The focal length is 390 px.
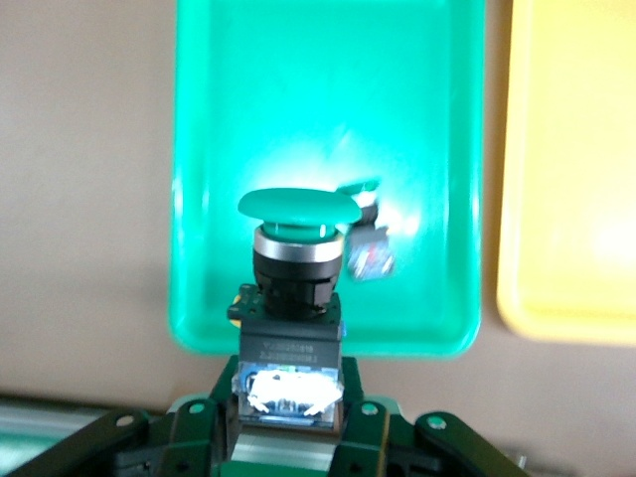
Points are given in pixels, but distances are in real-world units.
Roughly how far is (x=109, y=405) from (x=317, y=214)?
31.8 centimetres

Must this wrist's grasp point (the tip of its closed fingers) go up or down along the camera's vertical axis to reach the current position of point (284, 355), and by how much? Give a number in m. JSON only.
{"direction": "up", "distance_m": 0.025}

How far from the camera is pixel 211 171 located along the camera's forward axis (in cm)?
33.0

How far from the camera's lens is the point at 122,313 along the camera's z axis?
328mm

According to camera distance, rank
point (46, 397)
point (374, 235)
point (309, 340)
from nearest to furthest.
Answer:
point (309, 340), point (374, 235), point (46, 397)

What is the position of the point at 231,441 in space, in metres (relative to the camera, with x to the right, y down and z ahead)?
(-0.030, 0.068, 0.129)

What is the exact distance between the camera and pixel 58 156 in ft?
1.075

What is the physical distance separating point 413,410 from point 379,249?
0.486ft

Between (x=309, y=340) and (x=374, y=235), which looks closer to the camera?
(x=309, y=340)

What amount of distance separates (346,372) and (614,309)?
0.316 metres

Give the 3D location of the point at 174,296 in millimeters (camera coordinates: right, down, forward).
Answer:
(-116, 45, 305)

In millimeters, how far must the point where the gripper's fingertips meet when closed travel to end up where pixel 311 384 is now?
49

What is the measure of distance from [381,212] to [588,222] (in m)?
0.185

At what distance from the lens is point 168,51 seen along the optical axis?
1.084 ft

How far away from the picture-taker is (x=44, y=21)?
32.8cm

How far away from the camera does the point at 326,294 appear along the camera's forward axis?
0.395 feet

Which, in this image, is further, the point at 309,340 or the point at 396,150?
the point at 396,150

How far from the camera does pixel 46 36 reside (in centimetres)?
32.8

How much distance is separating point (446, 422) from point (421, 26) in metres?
0.336

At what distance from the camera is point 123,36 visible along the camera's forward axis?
0.330 m

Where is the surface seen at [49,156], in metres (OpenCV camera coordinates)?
(-0.233, -0.072, 0.328)

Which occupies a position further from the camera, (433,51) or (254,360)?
(433,51)

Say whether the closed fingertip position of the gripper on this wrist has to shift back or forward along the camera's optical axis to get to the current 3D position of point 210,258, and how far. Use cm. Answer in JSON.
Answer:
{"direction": "forward", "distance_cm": 16.5}

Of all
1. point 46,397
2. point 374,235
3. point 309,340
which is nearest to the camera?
point 309,340

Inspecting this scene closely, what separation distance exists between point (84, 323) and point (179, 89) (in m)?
0.213

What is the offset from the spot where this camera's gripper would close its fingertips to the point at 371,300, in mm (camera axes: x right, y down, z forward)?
(54, -8, 168)

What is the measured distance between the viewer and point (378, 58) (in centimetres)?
33.5
